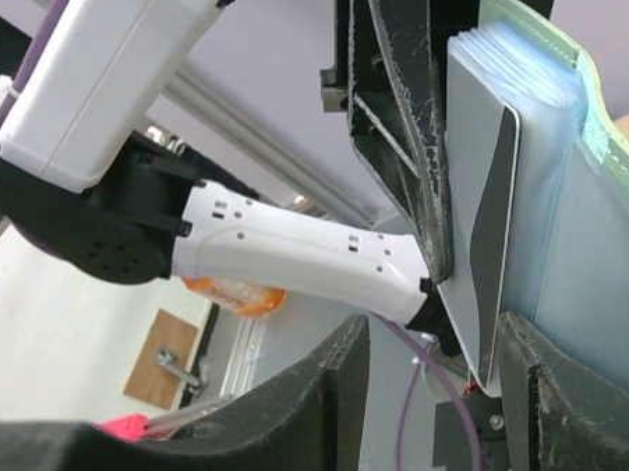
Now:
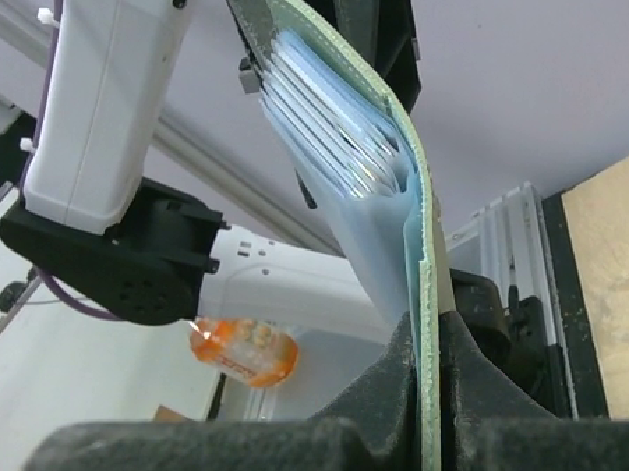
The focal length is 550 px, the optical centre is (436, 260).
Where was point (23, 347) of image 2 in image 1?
[22, 248]
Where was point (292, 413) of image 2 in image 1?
[279, 345]
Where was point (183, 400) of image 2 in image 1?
[182, 305]
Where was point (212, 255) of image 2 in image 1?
[185, 217]
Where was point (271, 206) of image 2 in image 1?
[259, 140]
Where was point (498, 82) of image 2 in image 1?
hidden
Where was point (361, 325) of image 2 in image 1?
[340, 291]
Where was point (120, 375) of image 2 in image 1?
hidden
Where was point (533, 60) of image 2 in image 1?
hidden
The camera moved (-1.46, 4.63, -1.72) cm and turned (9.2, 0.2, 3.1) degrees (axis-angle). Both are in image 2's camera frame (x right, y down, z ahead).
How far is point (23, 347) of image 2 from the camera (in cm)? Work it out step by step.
Match in image 1: (22, 248)
Lens distortion: too large to triangulate
Depth ≈ 234.2 cm
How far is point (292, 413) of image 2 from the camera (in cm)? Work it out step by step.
Match in image 1: (279, 345)
Lens distortion: small
Without the rotation = (279, 345) rotated by (-9.2, -0.2, -3.1) degrees = (278, 448)
Disparity in y = 448 - 413 = 35 px
Pixels from centre = 448 - 260 = 188 px
Depth = (focal length × move down - pixels from centre × move ahead) / disparity = (550 × 4.63 - 188 × (-1.72)) / 35 = (2546.5 - (-323.36)) / 35 = 2869.86 / 35 = 82.0 cm
